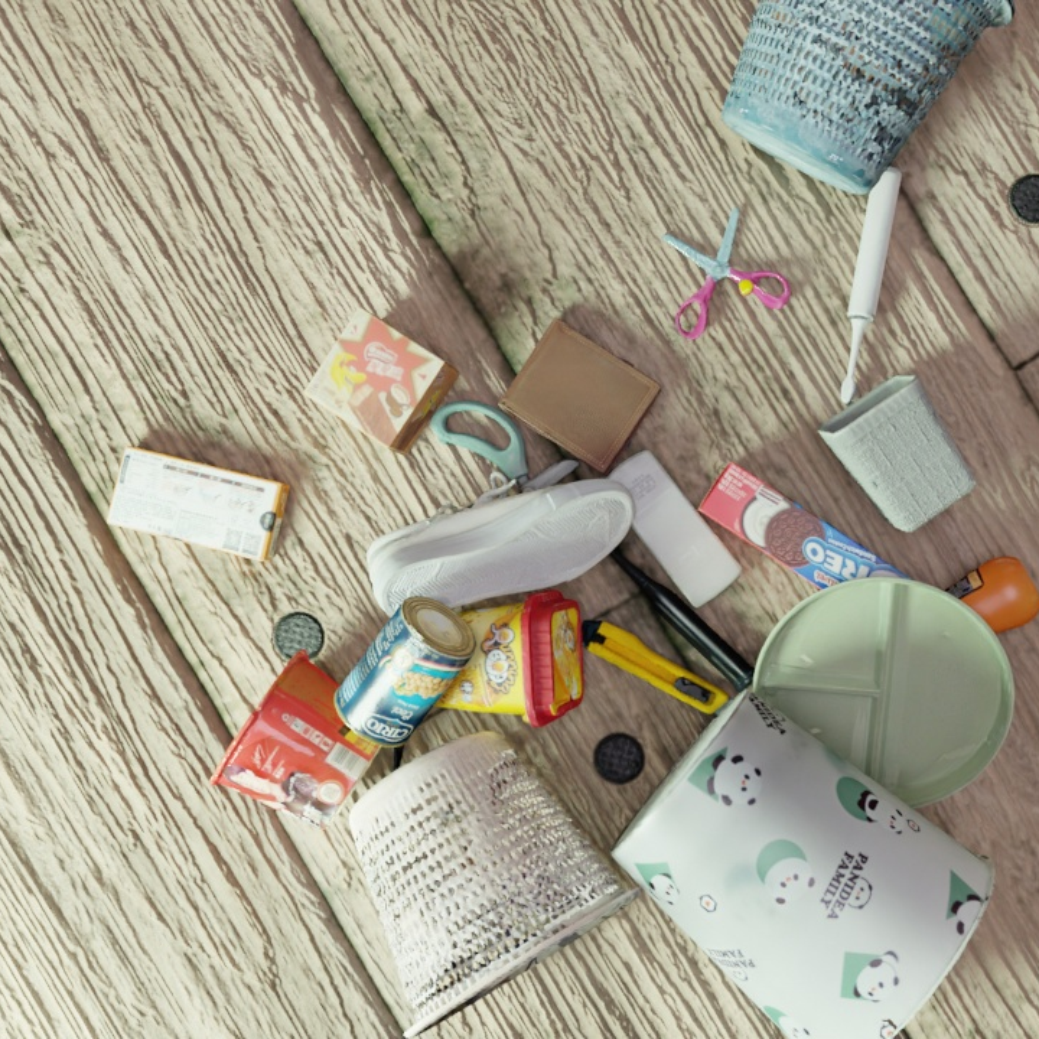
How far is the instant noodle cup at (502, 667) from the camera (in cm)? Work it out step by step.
Edges: (438, 702), (580, 702)
True size ≈ 12.8 cm
Size in the image = 580 - 438 = 142 px
Focal length ≈ 1320 px
Depth = focal length * true size / size in the image = 1320 * 12.8 / 142 = 119.0 cm
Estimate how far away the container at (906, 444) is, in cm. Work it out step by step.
Edges: (861, 398), (943, 512)
True size ≈ 12.6 cm
Size in the image = sqrt((943 - 861)^2 + (512 - 398)^2) = 140 px
Depth = focal length * true size / size in the image = 1320 * 12.6 / 140 = 118.8 cm
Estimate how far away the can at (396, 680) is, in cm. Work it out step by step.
Edges: (453, 609), (357, 735)
True size ≈ 13.4 cm
Size in the image = sqrt((453 - 357)^2 + (735 - 609)^2) = 158 px
Depth = focal length * true size / size in the image = 1320 * 13.4 / 158 = 111.9 cm
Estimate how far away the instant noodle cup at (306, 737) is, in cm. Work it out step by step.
Edges: (307, 654), (216, 785)
True size ≈ 14.1 cm
Size in the image = sqrt((307 - 216)^2 + (785 - 654)^2) = 160 px
Depth = focal length * true size / size in the image = 1320 * 14.1 / 160 = 116.3 cm
